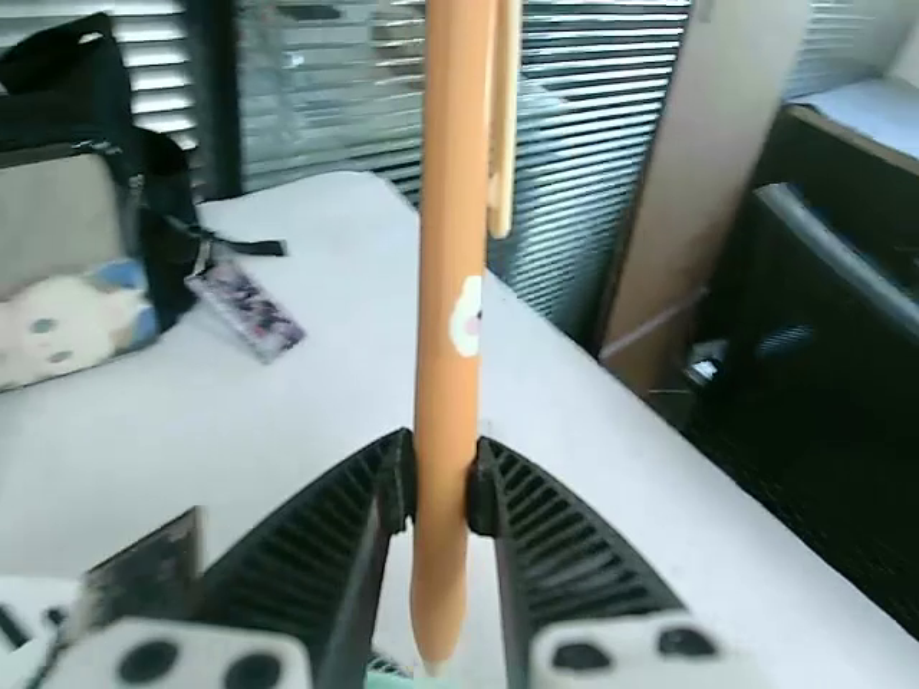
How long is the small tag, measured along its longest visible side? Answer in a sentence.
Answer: The longest side of the small tag is approximately 9.7 centimeters.
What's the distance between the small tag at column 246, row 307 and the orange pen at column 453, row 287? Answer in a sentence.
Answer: Taking depth into account, the small tag and the orange pen are 47.7 centimeters apart.
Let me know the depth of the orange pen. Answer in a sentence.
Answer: The range from the camera to the orange pen is 12.1 centimeters.
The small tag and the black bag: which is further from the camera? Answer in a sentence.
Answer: Between the small tag and the black bag, the object deeper in the scene is the small tag.
